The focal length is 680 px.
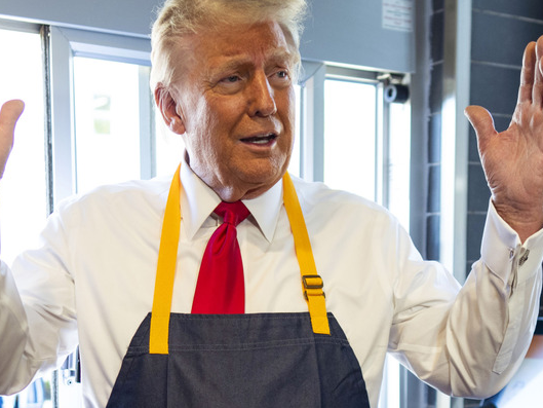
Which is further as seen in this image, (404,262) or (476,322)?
(404,262)

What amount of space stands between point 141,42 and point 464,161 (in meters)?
1.11

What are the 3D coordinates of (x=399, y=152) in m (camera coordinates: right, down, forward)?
(0.44, -0.18, 2.40)

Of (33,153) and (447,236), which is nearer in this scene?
(33,153)

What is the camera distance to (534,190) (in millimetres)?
1085

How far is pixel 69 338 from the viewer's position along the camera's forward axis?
4.33 feet

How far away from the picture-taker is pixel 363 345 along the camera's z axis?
133 cm

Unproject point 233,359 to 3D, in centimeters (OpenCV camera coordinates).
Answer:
(-7, 28, 122)

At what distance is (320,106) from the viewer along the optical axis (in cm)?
222

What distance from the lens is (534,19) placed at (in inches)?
95.0

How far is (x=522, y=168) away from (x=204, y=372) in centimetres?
63

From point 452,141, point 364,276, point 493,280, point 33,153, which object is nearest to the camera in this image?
point 493,280

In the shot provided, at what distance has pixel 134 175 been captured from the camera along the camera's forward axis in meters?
1.99

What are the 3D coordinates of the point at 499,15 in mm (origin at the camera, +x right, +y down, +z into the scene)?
(769, -635, 2349)

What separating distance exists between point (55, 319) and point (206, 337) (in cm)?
29

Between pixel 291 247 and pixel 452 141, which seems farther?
pixel 452 141

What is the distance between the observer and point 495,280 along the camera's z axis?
1.15 meters

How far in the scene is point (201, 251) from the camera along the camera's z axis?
4.48 feet

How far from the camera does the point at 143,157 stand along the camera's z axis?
1995 mm

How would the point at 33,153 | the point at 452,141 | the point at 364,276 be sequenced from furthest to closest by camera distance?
the point at 452,141 > the point at 33,153 > the point at 364,276

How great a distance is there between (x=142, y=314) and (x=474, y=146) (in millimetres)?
1432

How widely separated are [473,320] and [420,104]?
129 cm

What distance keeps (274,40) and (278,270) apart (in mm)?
448
